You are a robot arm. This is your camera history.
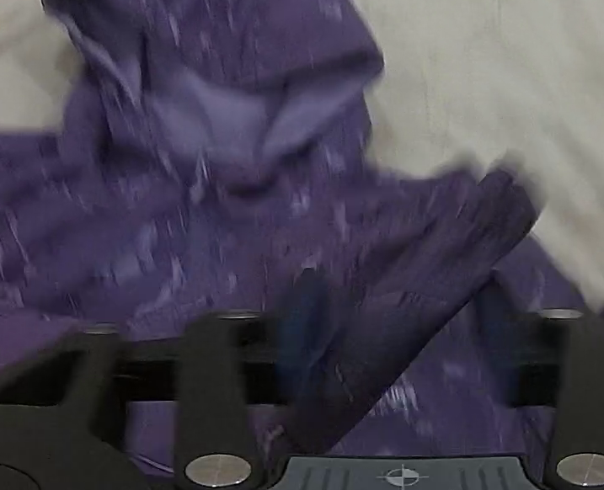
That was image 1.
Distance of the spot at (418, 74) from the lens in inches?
Roughly 17.8 in.

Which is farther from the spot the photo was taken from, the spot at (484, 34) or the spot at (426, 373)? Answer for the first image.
The spot at (484, 34).

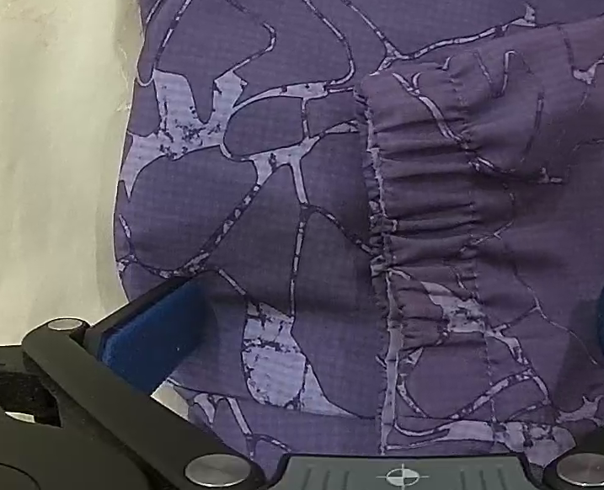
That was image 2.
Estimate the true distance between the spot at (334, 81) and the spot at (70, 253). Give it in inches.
Roughly 3.3 in.

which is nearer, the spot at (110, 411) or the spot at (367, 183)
The spot at (110, 411).

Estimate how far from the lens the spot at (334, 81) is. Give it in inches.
Roughly 5.5 in.

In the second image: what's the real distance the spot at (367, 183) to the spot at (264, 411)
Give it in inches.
Roughly 2.1 in.

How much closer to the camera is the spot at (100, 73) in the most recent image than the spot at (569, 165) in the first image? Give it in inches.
10.8 in.

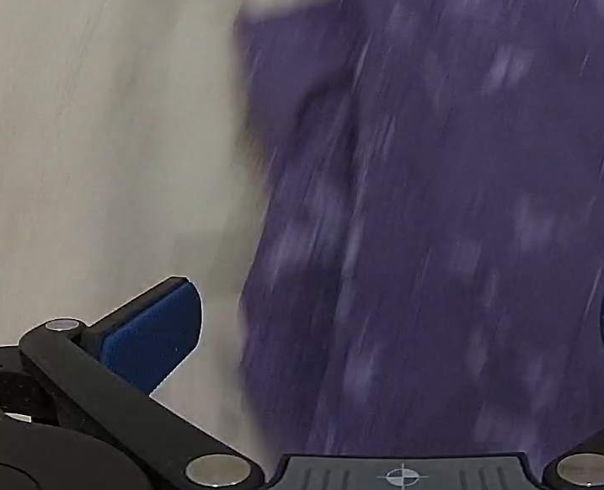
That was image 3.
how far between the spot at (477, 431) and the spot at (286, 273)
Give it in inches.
Roughly 2.8 in.

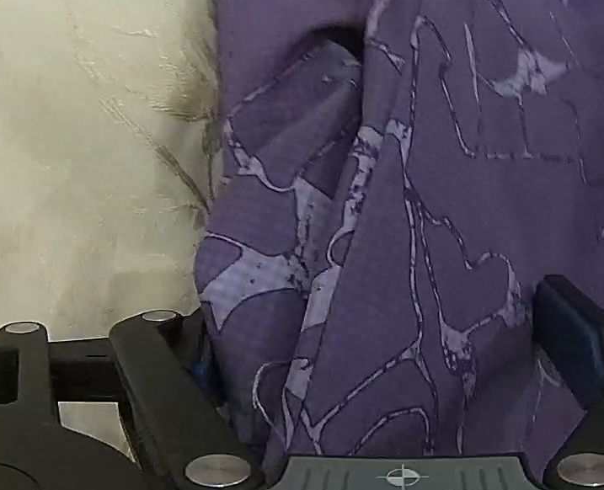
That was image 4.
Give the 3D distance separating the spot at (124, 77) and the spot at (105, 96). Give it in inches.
Roughly 0.3 in.

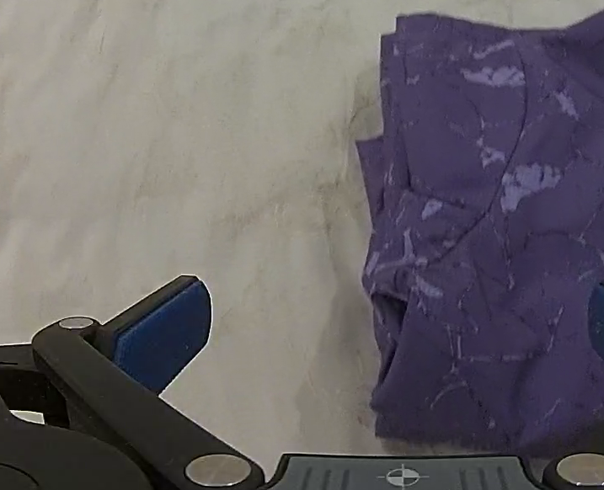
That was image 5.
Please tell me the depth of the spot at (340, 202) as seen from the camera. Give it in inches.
Roughly 13.6 in.

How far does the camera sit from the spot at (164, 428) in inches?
Roughly 3.0 in.

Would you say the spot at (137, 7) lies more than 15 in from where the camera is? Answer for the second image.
No.

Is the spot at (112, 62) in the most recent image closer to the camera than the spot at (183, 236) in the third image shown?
No.

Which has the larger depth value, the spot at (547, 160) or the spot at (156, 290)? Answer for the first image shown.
The spot at (547, 160).

